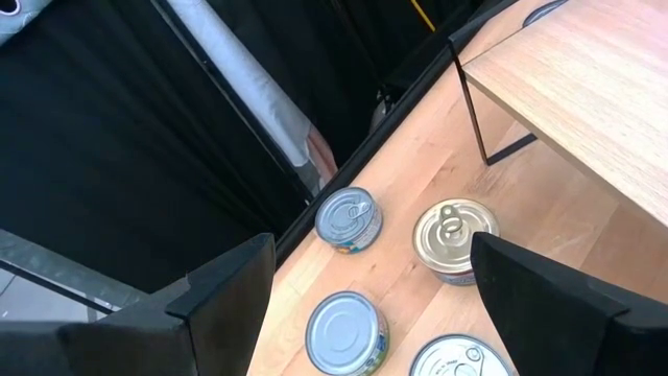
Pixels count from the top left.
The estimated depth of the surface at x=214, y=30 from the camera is 105.0 cm.
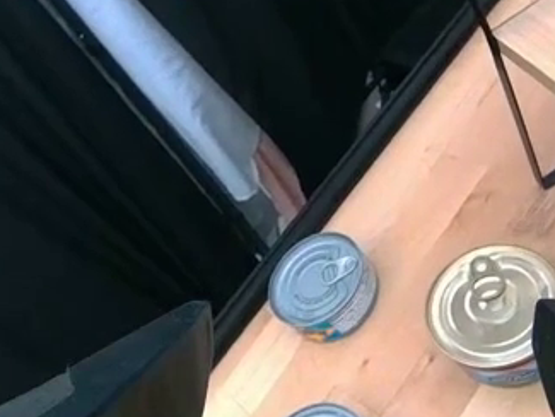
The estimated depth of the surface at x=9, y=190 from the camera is 118.6 cm.
